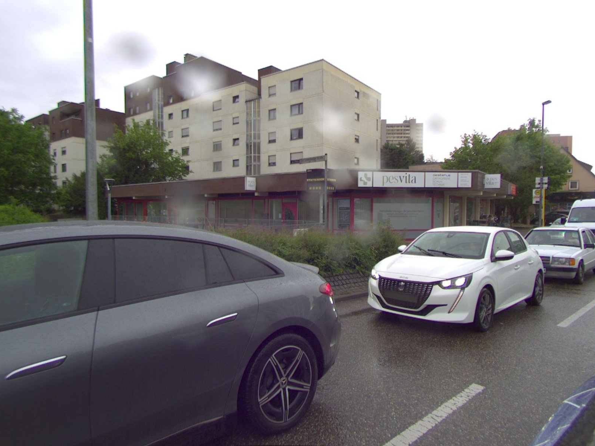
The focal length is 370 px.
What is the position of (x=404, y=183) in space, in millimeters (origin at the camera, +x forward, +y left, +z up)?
(20743, -5871, 2087)

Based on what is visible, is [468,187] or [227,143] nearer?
[468,187]

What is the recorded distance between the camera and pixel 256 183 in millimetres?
24263

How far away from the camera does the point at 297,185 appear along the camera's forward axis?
22.4 meters

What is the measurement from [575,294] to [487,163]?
36179 mm

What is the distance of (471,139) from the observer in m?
45.3

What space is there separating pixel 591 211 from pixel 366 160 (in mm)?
33611

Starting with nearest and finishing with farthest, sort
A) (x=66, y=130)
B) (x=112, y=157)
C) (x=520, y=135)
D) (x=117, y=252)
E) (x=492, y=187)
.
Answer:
(x=117, y=252) → (x=492, y=187) → (x=112, y=157) → (x=520, y=135) → (x=66, y=130)

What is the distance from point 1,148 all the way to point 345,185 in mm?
33216

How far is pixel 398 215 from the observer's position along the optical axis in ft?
72.6

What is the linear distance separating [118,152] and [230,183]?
61.4 feet

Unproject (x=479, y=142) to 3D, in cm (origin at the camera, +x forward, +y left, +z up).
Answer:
(4393, -2117, 900)

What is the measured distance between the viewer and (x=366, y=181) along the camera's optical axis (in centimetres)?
2038

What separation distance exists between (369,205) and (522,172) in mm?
24635

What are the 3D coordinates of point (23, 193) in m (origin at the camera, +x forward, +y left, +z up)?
(37.19, 28.62, 2.92)

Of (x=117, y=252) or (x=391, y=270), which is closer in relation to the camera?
(x=117, y=252)

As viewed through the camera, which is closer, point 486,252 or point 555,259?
point 486,252

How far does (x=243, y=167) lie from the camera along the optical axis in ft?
156

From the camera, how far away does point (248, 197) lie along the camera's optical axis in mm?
26494

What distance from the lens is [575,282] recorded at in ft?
31.2

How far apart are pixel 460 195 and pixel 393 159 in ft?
146

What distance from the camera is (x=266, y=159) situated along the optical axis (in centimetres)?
4530

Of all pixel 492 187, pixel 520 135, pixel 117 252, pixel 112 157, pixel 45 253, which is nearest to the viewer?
pixel 45 253
